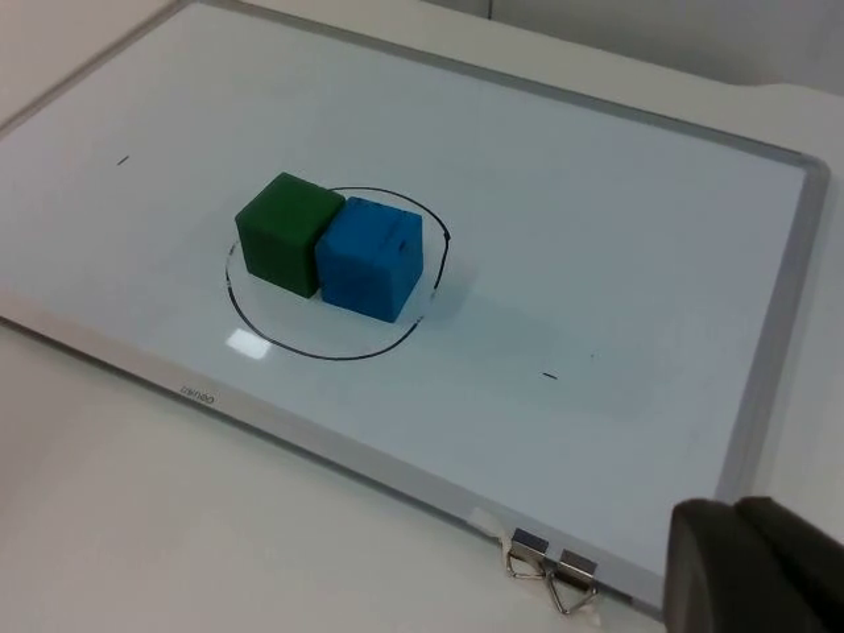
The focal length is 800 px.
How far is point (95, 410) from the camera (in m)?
0.459
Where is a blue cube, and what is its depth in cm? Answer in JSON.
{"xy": [373, 259], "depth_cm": 46.2}
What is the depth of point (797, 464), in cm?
44.3
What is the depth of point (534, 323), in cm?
49.9
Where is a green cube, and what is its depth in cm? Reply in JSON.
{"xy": [288, 231], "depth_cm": 47.7}
